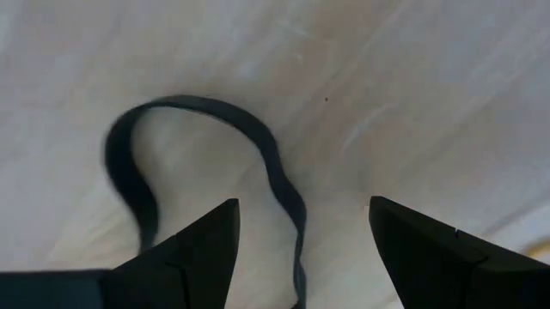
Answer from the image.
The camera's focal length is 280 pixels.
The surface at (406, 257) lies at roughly 8.1 cm from the camera.
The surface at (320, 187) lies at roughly 11.9 cm from the camera.
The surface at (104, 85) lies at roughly 10.5 cm from the camera.
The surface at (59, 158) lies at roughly 11.9 cm from the camera.
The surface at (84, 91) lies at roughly 10.6 cm from the camera.
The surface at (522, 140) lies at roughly 10.7 cm from the camera.
